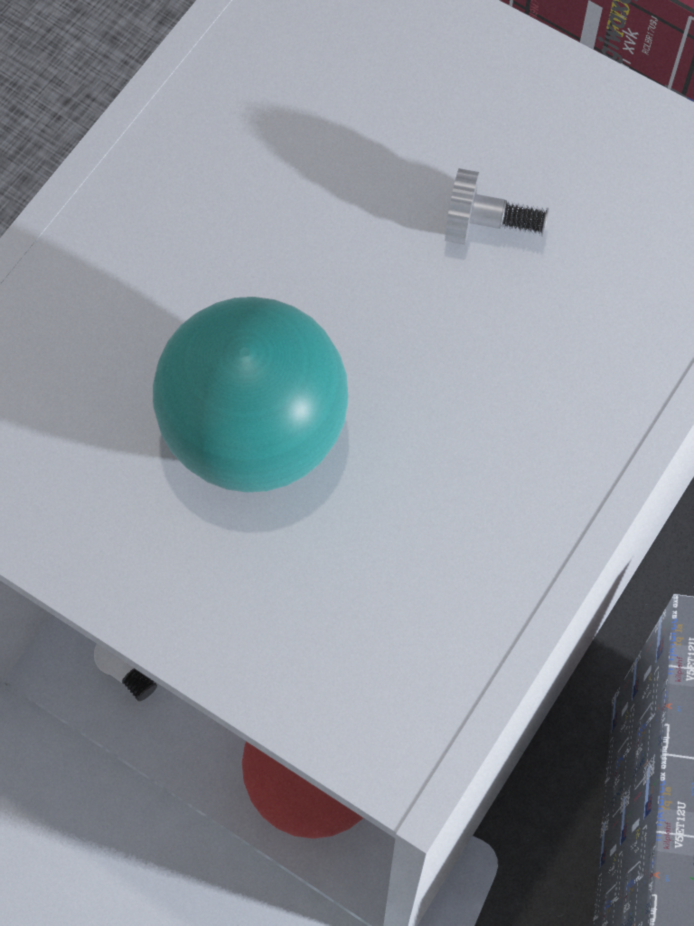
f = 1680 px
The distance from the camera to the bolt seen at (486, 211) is 0.654 m.
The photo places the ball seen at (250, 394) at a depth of 0.573 m.
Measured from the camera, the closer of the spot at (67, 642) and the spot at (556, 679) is the spot at (556, 679).
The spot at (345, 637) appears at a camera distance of 0.611 m.
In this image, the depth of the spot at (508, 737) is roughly 0.660 m.
